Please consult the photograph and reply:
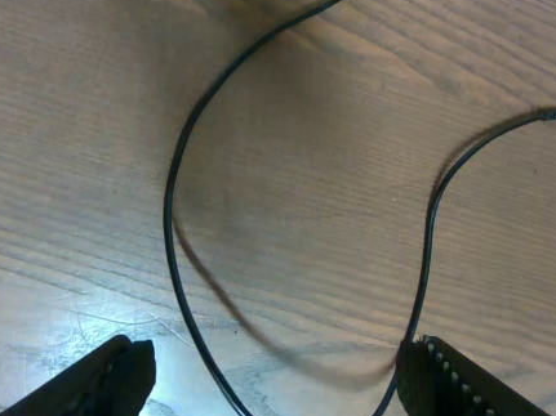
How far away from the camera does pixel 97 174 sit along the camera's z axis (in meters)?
0.24

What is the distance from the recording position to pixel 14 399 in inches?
9.15

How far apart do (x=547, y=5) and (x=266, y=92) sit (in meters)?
0.23

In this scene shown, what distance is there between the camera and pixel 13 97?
0.769ft

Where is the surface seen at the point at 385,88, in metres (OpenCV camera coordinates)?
(0.072, -0.081, 0.284)

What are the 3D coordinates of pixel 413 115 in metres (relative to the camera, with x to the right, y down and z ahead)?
(0.093, -0.064, 0.289)

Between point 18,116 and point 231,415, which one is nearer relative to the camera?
point 18,116

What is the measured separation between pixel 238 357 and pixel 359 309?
85mm

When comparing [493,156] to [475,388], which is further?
[493,156]

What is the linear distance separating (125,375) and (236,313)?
6.88 inches

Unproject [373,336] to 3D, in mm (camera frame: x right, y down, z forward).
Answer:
(64, 87, 280)

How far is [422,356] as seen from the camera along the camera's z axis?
91mm

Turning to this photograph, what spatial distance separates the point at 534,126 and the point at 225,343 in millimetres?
271

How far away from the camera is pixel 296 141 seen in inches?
10.64

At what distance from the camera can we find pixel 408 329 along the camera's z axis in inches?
11.24

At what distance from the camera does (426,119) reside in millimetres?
291

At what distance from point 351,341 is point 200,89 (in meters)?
0.19

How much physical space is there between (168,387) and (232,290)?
0.227 ft

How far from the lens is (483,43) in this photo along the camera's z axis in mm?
302

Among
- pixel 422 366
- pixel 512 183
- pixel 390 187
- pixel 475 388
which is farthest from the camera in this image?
pixel 512 183

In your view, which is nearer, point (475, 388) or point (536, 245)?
point (475, 388)

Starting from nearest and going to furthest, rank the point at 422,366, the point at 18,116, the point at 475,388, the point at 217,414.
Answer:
the point at 475,388 < the point at 422,366 < the point at 18,116 < the point at 217,414

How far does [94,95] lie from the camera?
0.24 meters
